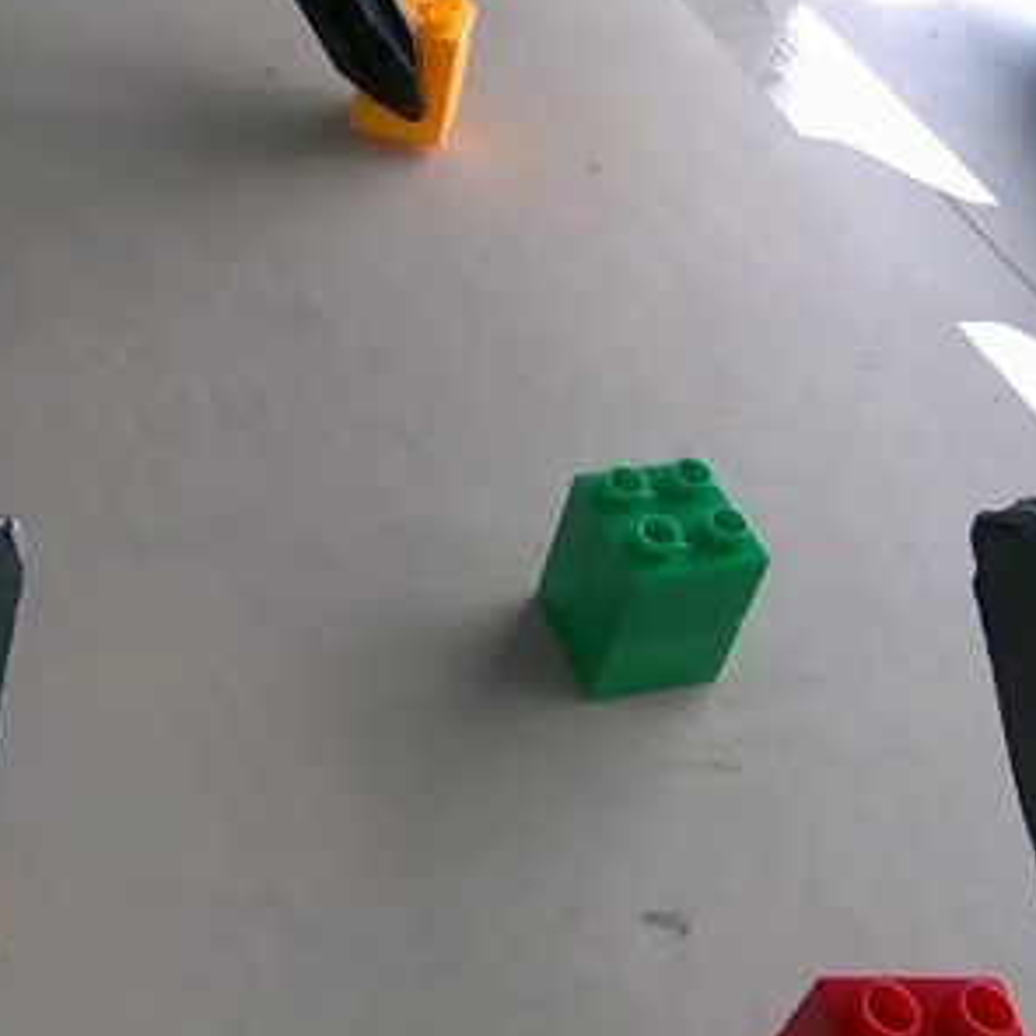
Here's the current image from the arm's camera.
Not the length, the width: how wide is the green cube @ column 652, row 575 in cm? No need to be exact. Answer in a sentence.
It's about 5 cm across.
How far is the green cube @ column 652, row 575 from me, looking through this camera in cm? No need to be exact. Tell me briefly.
Somewhere near 26 cm.
